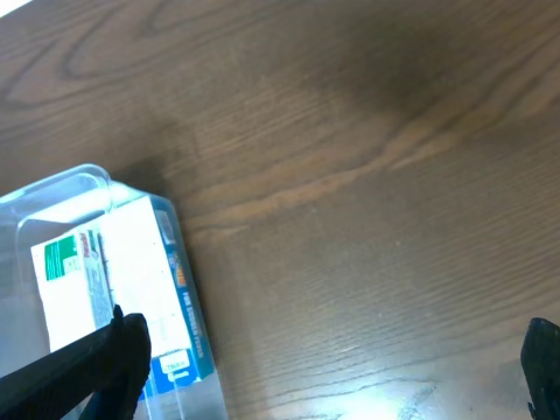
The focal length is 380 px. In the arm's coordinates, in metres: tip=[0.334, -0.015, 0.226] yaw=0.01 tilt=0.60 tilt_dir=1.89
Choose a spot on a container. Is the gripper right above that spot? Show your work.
Container: at (23, 219)
Going straight down, the gripper lands at: (392, 287)
Error right in the picture ~ -0.304 m
Error up in the picture ~ 0.053 m
Picture right, in the arm's axes = (cos(yaw), sin(yaw)) = (cos(0.01), sin(0.01)) = (1.000, 0.010)
Picture up, in the arm's axes = (-sin(yaw), cos(yaw)) = (-0.010, 1.000)
Move = error right * picture right + error up * picture up = -0.304 * (1.000, 0.010) + 0.053 * (-0.010, 1.000) = (-0.305, 0.050) m
New position = tip + move = (0.334, -0.015) + (-0.305, 0.050) = (0.029, 0.035) m
Length of the move = sqrt((-0.305)**2 + 0.050**2) = 0.309 m
Lined up (within 0.02 m)? 0.309 >= 0.02, so no
